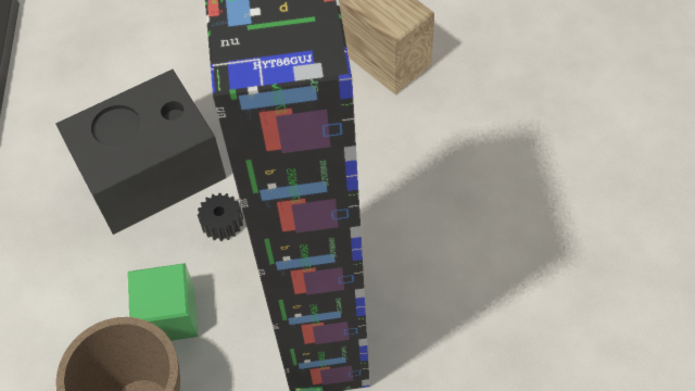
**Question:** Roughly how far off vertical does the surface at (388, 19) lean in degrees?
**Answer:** 90°

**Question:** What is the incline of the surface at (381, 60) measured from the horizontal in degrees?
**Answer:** 90°

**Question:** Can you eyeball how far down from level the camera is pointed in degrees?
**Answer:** 59°

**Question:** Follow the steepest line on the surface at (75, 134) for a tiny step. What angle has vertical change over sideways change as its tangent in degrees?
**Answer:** 0°

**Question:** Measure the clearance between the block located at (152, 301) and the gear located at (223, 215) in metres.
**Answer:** 0.03m

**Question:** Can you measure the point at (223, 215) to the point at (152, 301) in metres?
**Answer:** 0.07m

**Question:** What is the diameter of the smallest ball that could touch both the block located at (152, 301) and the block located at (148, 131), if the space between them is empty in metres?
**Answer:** 0.04m

